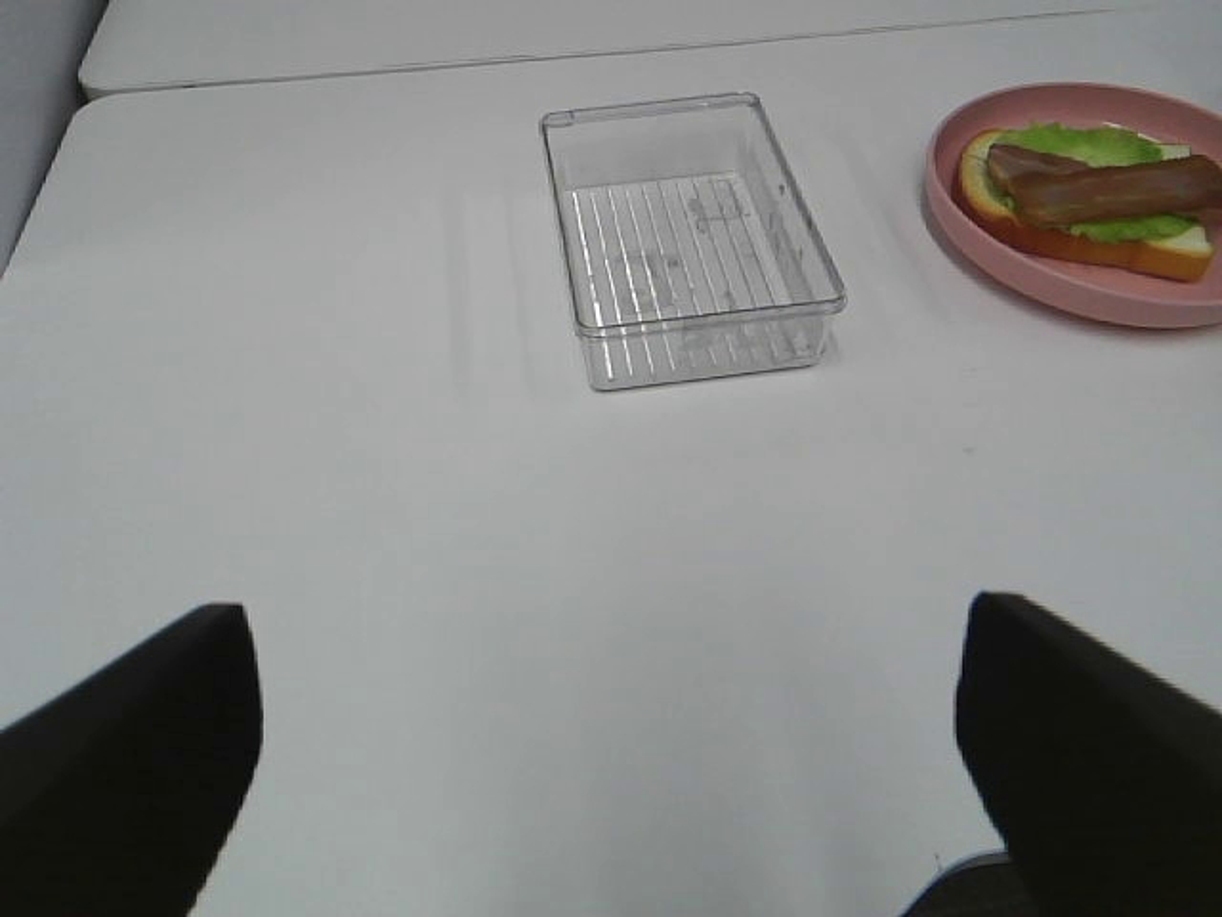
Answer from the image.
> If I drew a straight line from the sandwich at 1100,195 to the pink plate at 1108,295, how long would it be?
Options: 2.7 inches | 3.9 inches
2.7 inches
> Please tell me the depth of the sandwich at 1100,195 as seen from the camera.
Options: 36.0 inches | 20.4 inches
20.4 inches
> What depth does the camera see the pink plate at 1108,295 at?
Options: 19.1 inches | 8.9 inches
19.1 inches
